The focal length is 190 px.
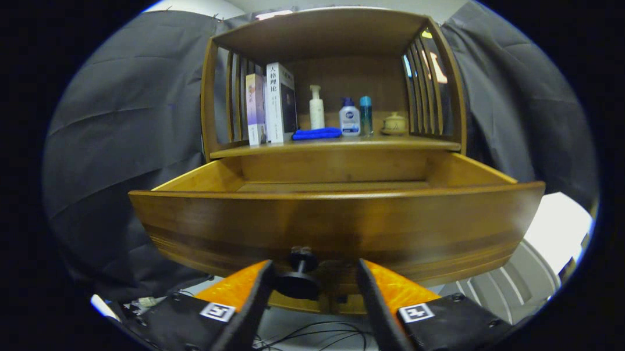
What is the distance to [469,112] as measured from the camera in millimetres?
792

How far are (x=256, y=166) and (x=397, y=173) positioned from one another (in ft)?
1.16

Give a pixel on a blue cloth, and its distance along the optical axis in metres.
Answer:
[316,133], 0.515 metres

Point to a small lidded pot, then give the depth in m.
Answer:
(394, 124), 0.519 m

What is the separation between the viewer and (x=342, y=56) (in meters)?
0.57

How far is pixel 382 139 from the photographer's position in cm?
38.4

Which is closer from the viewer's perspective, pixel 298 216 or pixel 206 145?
pixel 298 216

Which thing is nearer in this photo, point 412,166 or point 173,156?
point 412,166

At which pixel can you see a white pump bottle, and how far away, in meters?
(316, 108), 0.553 meters

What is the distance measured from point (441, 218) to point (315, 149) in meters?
0.25

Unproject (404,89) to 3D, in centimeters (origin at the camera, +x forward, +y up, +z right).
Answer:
(56.2, 36.4, 32.1)

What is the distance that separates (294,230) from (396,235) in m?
0.09

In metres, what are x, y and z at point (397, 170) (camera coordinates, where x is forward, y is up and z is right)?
(0.421, 0.016, 0.200)

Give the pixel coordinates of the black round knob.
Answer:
(300,276)

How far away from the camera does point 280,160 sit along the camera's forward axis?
0.46m

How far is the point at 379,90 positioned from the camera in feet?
1.92

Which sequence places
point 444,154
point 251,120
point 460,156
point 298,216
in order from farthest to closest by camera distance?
1. point 251,120
2. point 444,154
3. point 460,156
4. point 298,216

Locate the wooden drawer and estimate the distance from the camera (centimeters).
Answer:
(340, 227), 14.2 centimeters

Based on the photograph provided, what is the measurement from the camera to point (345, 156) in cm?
43.2

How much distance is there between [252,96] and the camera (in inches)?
18.45

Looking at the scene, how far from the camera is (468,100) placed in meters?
0.78

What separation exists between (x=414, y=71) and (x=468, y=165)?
43.1cm
